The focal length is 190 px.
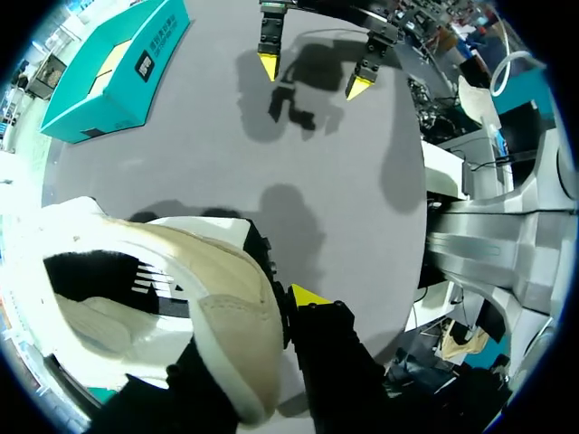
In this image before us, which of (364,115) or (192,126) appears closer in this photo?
(192,126)

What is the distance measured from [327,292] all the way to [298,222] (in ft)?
0.464

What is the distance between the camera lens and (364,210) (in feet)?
1.084

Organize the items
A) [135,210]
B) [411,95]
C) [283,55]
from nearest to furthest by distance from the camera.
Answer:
[135,210] < [283,55] < [411,95]

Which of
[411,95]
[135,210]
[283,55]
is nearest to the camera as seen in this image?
[135,210]

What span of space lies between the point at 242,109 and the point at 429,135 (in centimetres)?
147.6

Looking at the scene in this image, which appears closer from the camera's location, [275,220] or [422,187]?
[275,220]

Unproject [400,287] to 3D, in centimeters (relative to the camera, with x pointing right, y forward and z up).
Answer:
(26.2, 34.5, -16.0)

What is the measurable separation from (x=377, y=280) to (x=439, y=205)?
26.22 inches

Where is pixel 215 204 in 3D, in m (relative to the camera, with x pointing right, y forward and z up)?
(-0.108, 0.300, 0.018)

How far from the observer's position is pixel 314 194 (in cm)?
31.9

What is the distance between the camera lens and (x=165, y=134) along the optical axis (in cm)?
28.3

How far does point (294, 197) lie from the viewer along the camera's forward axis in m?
0.315

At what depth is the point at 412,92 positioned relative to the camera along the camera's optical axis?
1.047 metres

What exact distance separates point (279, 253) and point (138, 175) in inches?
11.72

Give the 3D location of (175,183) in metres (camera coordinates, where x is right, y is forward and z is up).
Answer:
(-0.184, 0.289, 0.055)

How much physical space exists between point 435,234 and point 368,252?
48.4 centimetres

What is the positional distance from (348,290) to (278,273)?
14.2cm

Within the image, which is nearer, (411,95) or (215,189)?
(215,189)

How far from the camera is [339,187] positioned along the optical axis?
324 millimetres

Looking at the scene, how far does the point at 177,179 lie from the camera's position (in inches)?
11.40

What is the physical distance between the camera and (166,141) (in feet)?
0.933

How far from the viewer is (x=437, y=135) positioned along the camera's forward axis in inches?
41.08
